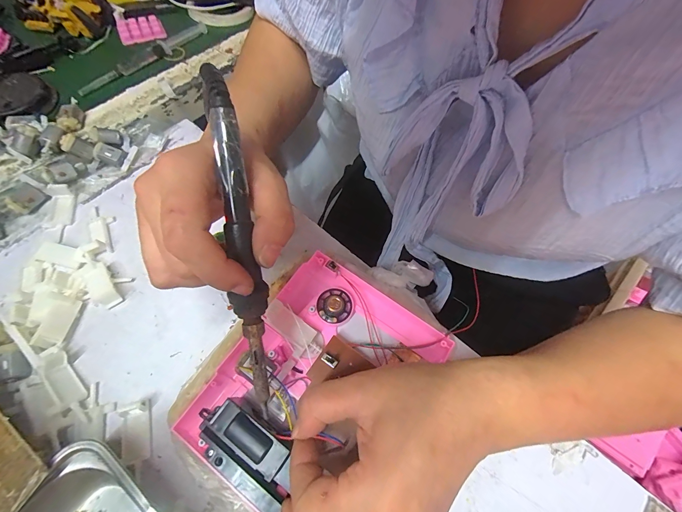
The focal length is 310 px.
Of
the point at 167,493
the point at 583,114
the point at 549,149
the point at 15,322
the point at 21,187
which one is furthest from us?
the point at 21,187

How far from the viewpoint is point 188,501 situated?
21.9cm

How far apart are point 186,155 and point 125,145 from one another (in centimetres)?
25.9

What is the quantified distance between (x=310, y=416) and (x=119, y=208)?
0.294 meters

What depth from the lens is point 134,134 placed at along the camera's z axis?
352 mm

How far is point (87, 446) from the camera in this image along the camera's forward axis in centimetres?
19.4

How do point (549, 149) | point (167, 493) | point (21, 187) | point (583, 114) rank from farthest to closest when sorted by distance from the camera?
1. point (21, 187)
2. point (167, 493)
3. point (549, 149)
4. point (583, 114)

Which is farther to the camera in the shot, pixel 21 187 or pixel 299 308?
pixel 21 187

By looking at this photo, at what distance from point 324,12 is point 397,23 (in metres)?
0.117

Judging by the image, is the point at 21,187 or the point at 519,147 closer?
the point at 519,147

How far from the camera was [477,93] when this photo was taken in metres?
0.181

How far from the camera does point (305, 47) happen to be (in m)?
0.299

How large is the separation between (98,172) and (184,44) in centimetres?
23.4

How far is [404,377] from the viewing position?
0.171 meters

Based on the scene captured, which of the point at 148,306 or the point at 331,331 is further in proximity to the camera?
the point at 148,306

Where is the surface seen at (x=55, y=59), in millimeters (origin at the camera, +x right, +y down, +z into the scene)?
(-370, -255, 400)

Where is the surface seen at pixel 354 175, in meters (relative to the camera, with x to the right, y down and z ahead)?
(0.019, -0.107, 0.410)

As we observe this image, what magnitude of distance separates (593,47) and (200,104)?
418mm

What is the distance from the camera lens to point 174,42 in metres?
0.428

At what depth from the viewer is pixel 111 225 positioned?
0.311 m

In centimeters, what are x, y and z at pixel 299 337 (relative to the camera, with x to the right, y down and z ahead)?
(-3.1, 6.1, 23.0)

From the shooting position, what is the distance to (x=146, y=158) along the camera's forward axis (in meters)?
0.349

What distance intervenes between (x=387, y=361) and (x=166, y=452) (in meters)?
0.178
